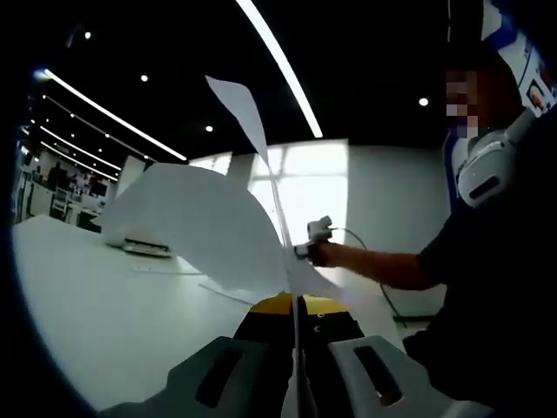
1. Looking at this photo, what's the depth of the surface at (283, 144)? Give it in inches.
125.0 in
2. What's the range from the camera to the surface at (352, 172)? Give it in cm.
249.5 cm
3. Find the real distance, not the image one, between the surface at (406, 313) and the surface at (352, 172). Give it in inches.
80.8 in
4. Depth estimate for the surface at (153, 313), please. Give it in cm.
18.2 cm
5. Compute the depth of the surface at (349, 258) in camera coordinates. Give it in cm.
50.8 cm
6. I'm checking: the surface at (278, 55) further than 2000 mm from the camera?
no
